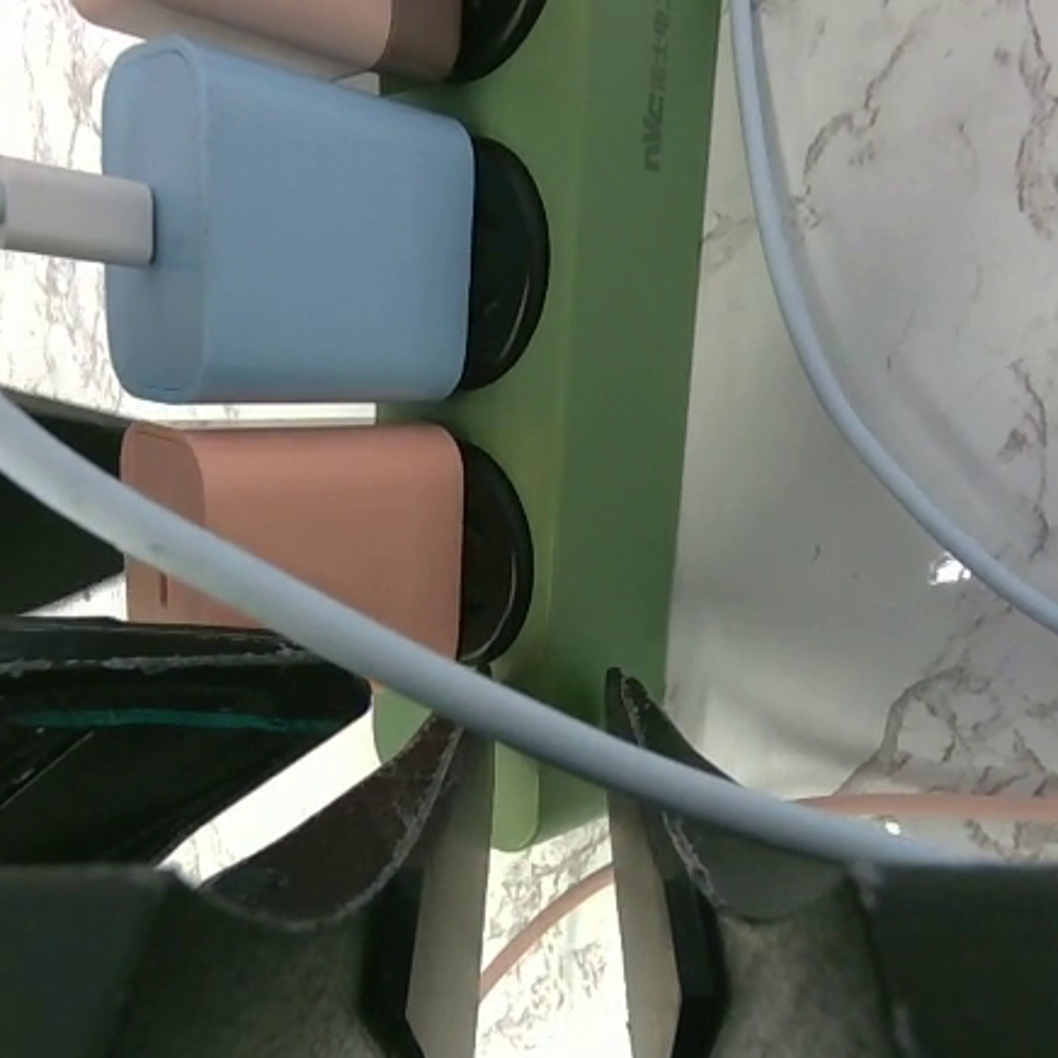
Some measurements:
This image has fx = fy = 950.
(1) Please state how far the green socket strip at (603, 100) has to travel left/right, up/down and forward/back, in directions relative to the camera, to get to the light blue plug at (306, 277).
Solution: 37 millimeters to the left / 27 millimeters down / 11 millimeters back
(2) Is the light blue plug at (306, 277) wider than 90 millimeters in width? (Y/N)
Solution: N
